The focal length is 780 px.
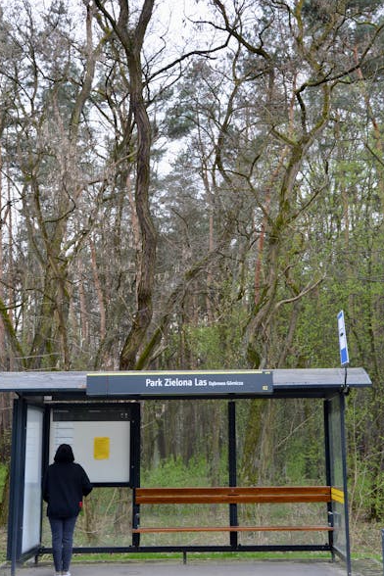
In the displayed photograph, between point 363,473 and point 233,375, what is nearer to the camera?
point 233,375

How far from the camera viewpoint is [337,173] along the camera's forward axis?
757 inches

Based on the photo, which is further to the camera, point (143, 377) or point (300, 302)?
point (300, 302)

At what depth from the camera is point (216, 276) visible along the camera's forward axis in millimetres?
22133

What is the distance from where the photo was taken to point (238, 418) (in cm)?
1662

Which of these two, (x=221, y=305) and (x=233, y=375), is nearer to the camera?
(x=233, y=375)

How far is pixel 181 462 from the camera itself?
1344cm

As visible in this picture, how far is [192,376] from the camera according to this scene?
9.81m

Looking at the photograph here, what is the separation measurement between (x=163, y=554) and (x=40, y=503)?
2244mm

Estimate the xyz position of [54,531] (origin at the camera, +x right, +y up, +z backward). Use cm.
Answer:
(-174, -308, -985)

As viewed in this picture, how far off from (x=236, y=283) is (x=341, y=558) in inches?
451

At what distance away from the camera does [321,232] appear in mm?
19957

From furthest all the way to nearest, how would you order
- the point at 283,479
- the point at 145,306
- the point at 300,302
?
the point at 300,302, the point at 145,306, the point at 283,479

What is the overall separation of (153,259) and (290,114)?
22.8 feet

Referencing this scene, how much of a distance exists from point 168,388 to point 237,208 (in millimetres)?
9670

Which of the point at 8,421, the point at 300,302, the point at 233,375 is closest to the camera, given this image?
the point at 233,375

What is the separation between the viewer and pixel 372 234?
59.7 feet

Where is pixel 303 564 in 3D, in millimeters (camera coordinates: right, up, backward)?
(1529, -3806, -10650)

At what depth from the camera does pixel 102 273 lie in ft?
57.9

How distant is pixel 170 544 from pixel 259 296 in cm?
913

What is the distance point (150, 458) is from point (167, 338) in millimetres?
8385

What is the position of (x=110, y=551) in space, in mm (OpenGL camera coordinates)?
(-1122, -3609, -10660)

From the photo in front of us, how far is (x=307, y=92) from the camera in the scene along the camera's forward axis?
20.8 m
